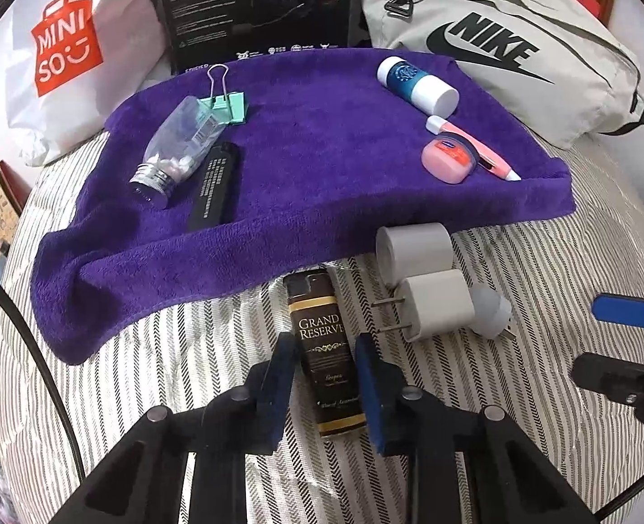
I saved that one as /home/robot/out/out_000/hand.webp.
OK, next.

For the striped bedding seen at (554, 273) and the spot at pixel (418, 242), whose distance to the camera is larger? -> the striped bedding seen at (554, 273)
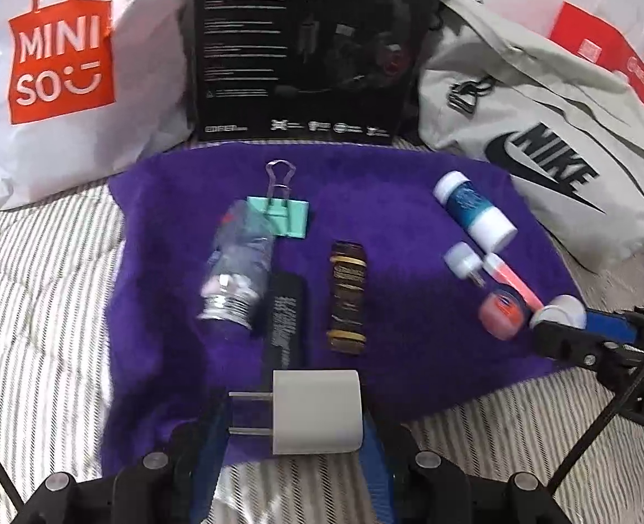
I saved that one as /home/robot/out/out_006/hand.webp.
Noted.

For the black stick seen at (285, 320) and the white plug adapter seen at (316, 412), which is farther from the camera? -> the black stick
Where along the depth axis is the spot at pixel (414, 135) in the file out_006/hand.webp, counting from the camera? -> 38.6 centimetres
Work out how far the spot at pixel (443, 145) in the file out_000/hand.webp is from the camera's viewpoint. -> 16.2 centimetres
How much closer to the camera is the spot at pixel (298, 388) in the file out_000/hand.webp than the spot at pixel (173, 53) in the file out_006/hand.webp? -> 10.8 centimetres
